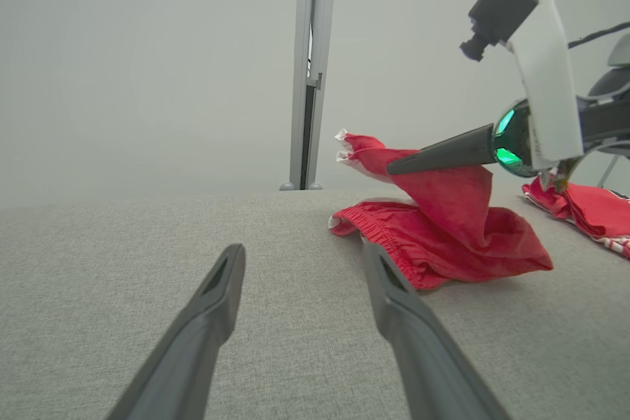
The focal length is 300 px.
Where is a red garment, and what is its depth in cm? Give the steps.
Position in the image: (444, 242)
Endpoints: (358, 203), (548, 254)
Size in pixels = sqrt((548 - 358)**2 + (254 - 203)**2) = 197 px
Real size ~ 17.4 cm
Distance = focal length * real size / size in pixels = 300 * 17.4 / 197 = 26.5 cm
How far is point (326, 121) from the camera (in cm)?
71.6
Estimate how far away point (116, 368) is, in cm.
18.6
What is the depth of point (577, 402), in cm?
18.9
